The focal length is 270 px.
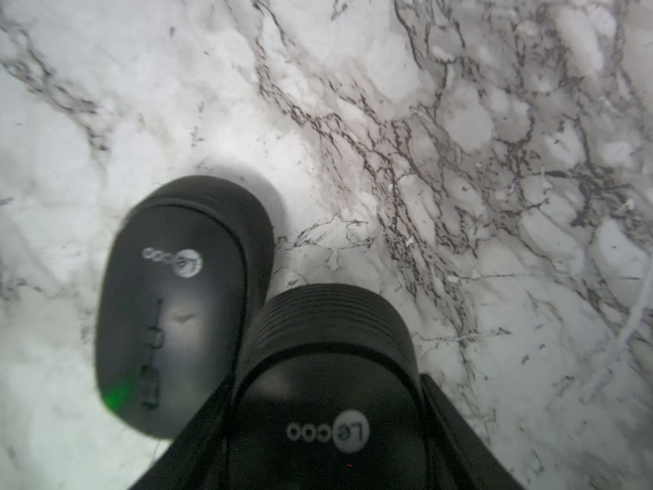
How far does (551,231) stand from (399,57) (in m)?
0.103

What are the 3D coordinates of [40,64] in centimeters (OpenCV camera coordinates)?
(-13.9, -8.2, 13.4)

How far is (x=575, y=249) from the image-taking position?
12.1 cm

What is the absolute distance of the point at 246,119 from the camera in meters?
0.128

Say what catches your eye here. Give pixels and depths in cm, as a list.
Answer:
- table [501,128]: 12.6 cm

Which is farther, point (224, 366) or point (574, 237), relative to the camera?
point (574, 237)

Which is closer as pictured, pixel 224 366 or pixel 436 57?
pixel 224 366

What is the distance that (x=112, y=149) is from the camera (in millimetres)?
129

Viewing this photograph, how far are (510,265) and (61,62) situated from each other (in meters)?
0.230

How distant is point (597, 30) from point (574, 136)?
0.173ft

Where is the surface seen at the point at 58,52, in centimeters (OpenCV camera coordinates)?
(-13.0, -8.7, 13.4)

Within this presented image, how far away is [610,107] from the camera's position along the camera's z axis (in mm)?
126

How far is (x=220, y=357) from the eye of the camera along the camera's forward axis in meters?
0.098

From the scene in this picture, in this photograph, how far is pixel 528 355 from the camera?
4.67 inches

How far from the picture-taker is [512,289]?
0.396 ft

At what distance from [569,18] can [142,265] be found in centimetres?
21.7

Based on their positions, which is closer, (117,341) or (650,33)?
(117,341)

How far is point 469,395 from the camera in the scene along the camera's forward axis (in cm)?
11.8
